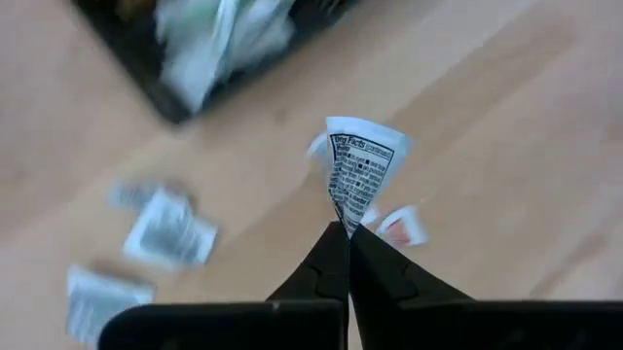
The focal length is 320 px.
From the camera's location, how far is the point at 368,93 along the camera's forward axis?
0.777ft

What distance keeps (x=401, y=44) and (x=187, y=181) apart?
18.9 centimetres

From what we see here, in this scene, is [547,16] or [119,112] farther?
[547,16]

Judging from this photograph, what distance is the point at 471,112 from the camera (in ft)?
0.809

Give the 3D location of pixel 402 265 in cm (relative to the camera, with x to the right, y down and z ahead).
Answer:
(2.0, 2.0, 7.2)

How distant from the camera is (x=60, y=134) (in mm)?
211

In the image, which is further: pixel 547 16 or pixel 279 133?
pixel 547 16

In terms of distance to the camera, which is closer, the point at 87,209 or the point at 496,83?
the point at 87,209

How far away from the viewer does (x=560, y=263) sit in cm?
25.2

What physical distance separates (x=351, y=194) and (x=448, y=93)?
0.184 meters

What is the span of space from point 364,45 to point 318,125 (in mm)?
72

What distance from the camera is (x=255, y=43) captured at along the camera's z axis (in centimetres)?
20.2

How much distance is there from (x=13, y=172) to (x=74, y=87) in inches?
2.70

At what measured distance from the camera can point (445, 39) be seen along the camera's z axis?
0.807 ft

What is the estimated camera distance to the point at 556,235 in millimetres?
253

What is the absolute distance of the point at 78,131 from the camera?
0.212 m

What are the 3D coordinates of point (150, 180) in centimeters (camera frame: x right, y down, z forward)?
(-11.3, 0.2, 21.7)

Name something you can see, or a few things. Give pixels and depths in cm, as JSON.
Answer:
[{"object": "packet", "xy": [359, 167], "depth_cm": 10.2}]
